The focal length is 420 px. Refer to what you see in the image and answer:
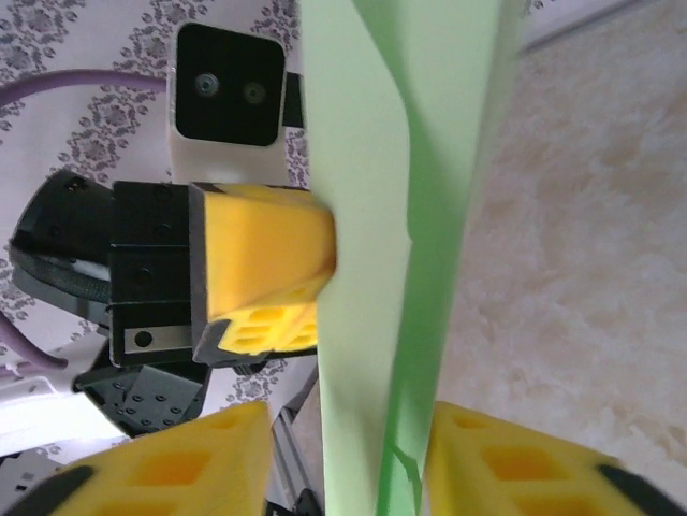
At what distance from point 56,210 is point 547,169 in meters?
0.478

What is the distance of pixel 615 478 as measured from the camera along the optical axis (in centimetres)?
6.0

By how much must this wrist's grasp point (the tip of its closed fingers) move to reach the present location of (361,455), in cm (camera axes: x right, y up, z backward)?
(0.3, -0.9, -0.3)

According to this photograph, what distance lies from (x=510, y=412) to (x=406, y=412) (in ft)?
1.102

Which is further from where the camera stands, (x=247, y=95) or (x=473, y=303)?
(x=473, y=303)

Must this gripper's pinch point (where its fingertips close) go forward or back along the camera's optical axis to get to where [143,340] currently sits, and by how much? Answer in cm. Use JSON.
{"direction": "forward", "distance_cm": 6.4}

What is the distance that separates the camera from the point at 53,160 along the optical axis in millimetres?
607

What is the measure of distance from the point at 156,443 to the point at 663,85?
51.5 centimetres

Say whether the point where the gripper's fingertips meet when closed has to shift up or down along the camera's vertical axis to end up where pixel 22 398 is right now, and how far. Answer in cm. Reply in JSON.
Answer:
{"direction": "down", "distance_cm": 4.9}

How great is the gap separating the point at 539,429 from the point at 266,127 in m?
0.318

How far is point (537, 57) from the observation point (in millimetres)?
625

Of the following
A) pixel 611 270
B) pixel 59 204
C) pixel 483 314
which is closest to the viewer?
pixel 59 204

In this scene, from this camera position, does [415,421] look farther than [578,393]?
No

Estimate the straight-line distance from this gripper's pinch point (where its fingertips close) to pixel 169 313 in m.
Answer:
0.096

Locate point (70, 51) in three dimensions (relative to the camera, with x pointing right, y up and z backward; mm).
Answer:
(-389, 300, -594)

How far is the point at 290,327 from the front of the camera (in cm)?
12.1

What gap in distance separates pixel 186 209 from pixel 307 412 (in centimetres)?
60.1

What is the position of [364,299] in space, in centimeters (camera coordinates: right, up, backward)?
(0.4, -0.7, -8.5)

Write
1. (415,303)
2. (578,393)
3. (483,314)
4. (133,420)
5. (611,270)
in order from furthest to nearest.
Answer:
1. (483,314)
2. (611,270)
3. (578,393)
4. (133,420)
5. (415,303)

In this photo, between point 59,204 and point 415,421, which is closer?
point 415,421

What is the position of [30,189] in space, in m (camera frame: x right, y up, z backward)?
(-0.452, 0.105, -0.603)

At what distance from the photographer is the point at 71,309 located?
23.3 cm

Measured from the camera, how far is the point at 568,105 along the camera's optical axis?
20.08 inches

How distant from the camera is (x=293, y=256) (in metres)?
0.096

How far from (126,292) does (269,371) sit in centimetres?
64.3

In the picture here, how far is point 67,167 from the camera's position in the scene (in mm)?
614

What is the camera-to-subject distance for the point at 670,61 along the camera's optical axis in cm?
41.0
